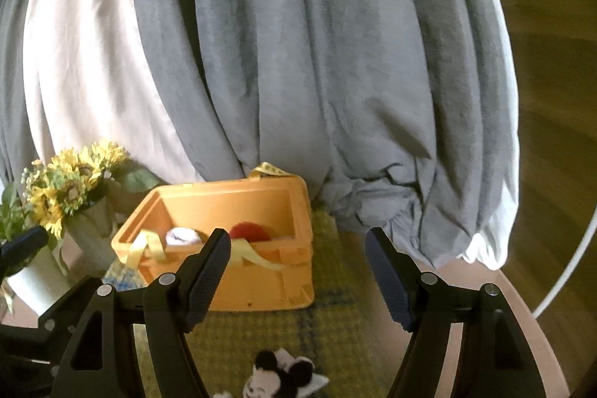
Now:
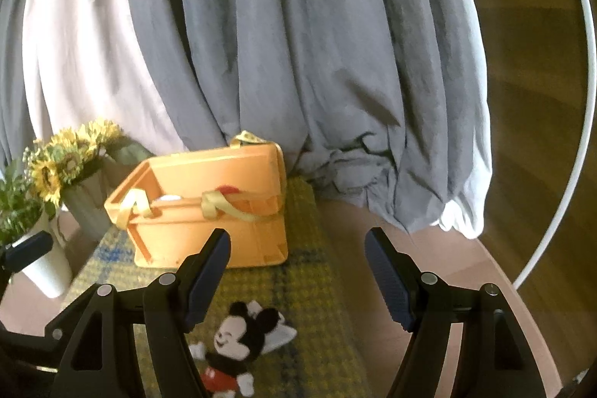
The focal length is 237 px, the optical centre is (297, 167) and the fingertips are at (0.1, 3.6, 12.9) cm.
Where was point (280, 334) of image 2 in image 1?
[312, 383]
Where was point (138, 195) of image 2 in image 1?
[150, 238]
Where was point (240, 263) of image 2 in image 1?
[263, 307]
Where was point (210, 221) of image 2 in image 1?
[233, 267]
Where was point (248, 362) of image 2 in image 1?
out of view
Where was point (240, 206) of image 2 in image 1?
[269, 255]
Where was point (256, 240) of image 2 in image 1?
[282, 285]
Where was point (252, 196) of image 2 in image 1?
[281, 242]
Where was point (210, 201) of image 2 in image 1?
[235, 250]
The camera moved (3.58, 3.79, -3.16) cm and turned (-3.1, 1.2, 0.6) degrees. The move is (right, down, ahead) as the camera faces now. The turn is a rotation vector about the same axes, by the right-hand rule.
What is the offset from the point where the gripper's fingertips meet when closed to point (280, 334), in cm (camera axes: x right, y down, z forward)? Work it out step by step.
Match in image 1: (312, 383)
Lens distortion: too large to triangulate
Depth ≈ 23.0 cm
Right of the camera ≈ -2.1 cm
Down from the camera ≈ 19.8 cm
Offset = (right, down, depth) - fingertips = (-2.1, 19.8, 23.0) - (0.1, 3.6, 12.9) = (-2.2, 16.2, 10.1) cm
If I closed now, would that point be between the fingertips? no
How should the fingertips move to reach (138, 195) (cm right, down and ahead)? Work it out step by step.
Match in image 1: (150, 238)
Lens distortion: too large to triangulate
Depth ≈ 27.7 cm
Right of the camera ≈ -22.5 cm
Down from the camera ≈ 3.9 cm
Offset = (right, down, depth) - fingertips = (-22.5, 3.9, 27.7) - (0.1, 3.6, 12.9) = (-22.6, 0.3, 14.8) cm
If I closed now, would that point be between the fingertips? no
